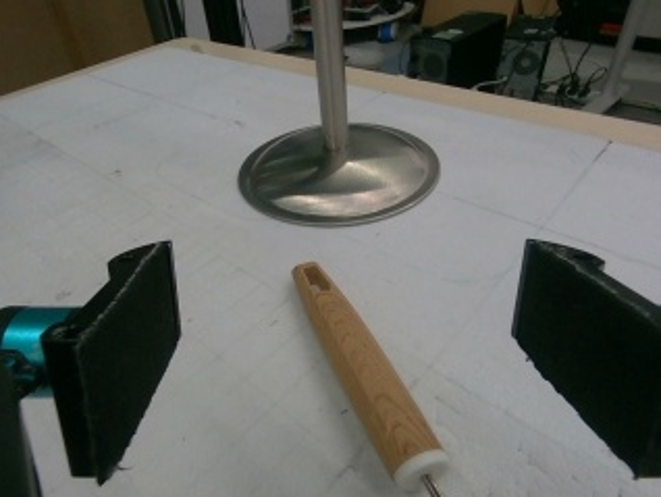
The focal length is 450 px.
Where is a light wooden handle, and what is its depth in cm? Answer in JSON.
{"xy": [398, 431], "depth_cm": 15.3}
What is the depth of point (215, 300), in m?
0.243
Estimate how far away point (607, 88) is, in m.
1.635
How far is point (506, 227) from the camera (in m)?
0.265
